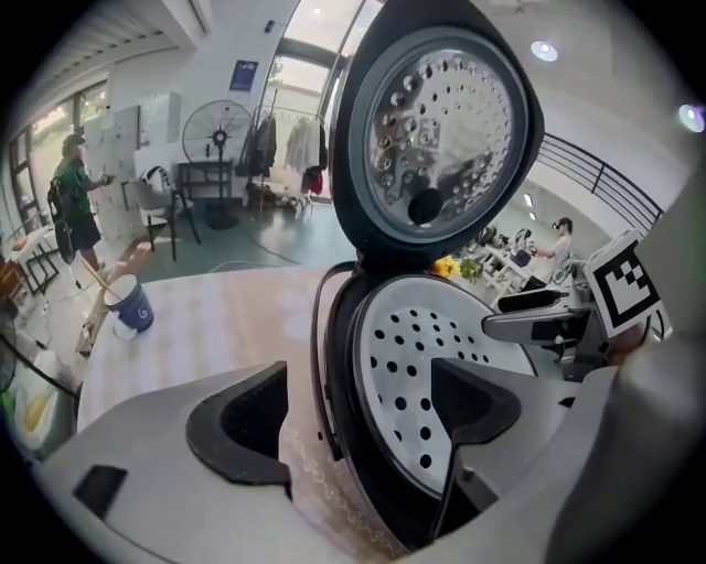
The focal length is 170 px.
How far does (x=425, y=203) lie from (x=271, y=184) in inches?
117.29

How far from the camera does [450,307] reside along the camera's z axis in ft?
0.671

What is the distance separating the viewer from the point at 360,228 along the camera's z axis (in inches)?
6.06

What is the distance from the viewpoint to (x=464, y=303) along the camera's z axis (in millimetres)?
204

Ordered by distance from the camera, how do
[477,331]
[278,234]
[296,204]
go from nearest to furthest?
[477,331], [278,234], [296,204]

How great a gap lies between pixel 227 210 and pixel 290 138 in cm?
140.9

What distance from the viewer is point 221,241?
1.456 meters

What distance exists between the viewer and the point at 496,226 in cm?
500.2

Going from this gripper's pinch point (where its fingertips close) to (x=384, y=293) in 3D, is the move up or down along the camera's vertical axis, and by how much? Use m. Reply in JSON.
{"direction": "up", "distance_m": 0.041}

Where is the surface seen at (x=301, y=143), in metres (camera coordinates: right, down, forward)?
(-0.810, -1.942, 1.893)

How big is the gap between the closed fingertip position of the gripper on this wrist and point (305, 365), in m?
0.205

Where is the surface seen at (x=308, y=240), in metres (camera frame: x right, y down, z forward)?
(-0.633, -0.508, 1.999)

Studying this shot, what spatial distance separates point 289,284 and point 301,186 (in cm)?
288.0

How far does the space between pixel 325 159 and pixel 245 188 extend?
1.295 m

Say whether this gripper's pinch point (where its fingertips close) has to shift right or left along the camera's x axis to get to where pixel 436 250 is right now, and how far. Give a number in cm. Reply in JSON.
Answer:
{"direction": "right", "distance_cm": 9.9}

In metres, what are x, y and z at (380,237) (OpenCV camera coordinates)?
(0.021, -0.046, 0.169)

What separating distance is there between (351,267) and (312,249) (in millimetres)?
1791

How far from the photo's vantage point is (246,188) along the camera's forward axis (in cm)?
201.5

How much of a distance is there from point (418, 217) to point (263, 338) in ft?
1.024

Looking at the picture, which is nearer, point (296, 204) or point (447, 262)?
point (447, 262)

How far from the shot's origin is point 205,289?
11.46 inches

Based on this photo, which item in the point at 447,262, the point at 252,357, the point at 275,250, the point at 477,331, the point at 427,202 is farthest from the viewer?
the point at 275,250

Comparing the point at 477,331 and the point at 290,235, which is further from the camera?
the point at 290,235

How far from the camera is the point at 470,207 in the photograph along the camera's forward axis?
0.192m

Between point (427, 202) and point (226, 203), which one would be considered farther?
point (226, 203)

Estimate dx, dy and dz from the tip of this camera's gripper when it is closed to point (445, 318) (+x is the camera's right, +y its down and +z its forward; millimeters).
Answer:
(103, -5, 92)

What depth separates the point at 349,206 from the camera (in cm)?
13.3
